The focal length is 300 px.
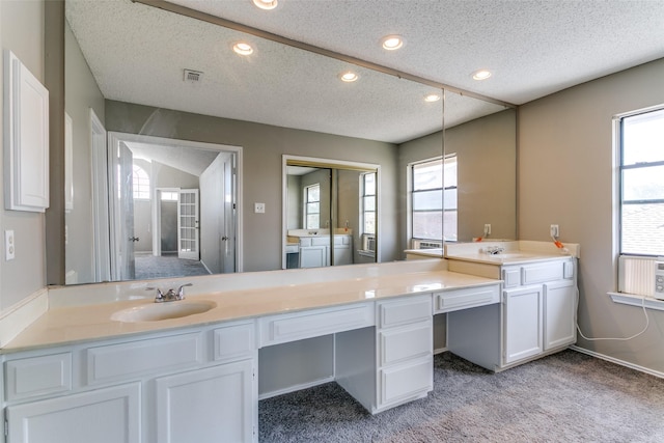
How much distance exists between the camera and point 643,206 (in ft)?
8.16

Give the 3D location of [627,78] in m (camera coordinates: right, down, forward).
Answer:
(2.48, -1.20, 2.52)

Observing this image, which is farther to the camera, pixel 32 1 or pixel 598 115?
pixel 598 115

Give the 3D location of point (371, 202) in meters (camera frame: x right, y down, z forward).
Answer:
(0.40, -0.19, 2.98)

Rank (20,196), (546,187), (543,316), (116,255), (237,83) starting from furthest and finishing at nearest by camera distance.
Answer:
(546,187) > (543,316) > (237,83) > (116,255) > (20,196)

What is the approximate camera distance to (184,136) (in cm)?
210

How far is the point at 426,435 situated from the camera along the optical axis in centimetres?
175

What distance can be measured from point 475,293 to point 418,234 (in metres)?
0.90

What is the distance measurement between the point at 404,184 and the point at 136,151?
231 cm

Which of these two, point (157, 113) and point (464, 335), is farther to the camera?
point (464, 335)

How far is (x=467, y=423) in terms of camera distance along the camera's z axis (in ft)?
6.08

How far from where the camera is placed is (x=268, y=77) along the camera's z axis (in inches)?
89.2

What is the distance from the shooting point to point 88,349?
1186 mm

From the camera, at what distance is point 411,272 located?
2699 mm

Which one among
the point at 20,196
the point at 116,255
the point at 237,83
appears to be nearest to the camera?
the point at 20,196

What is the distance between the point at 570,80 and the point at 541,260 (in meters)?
1.67

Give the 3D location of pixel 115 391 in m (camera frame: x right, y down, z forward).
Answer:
(-0.88, 0.69, 1.22)

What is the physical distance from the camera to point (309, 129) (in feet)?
8.60

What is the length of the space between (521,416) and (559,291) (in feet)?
4.41

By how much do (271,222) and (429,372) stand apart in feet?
5.22

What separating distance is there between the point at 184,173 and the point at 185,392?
1408 millimetres

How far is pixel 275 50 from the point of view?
2.05m

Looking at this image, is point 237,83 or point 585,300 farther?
point 585,300
